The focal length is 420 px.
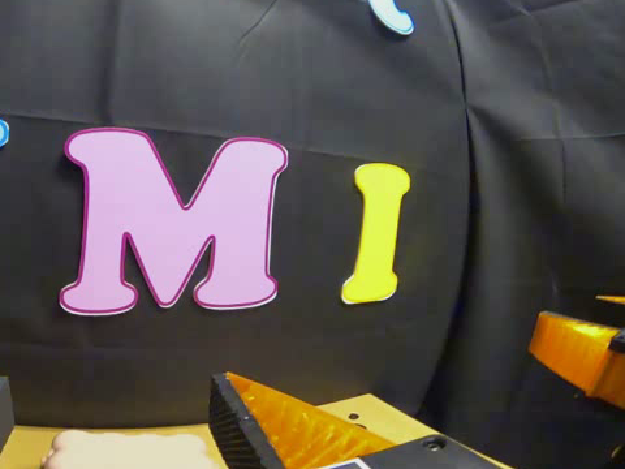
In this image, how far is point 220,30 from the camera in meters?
0.66

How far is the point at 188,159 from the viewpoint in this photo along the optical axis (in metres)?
0.64

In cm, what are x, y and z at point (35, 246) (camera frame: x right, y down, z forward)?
(-40.2, 2.9, 52.7)

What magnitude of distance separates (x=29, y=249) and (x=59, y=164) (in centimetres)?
15.6

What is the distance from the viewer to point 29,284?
0.53 meters

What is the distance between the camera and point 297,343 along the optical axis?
81.0 cm

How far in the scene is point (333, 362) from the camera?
88.3cm

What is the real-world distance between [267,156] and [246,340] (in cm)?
36.7

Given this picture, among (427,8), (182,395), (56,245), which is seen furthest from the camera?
(427,8)

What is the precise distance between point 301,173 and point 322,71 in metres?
0.25

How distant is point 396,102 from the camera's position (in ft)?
3.00

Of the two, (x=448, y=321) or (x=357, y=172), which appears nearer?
(x=357, y=172)

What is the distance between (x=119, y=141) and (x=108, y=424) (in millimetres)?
578

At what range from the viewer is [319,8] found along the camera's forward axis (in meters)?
0.80

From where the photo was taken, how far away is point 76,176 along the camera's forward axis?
54.3 centimetres

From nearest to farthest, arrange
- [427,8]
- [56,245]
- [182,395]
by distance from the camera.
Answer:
[56,245] → [182,395] → [427,8]

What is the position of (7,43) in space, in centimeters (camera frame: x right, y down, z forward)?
(-43.0, -33.1, 44.7)

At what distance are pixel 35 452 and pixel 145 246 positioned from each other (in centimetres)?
51.5

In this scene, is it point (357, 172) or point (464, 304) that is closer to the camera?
point (357, 172)

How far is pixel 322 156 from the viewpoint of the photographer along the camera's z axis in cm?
77.3

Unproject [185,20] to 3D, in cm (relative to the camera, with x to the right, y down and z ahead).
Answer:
(-18.6, -41.4, 61.4)

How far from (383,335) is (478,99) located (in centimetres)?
79.0

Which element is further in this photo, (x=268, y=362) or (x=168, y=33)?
(x=268, y=362)
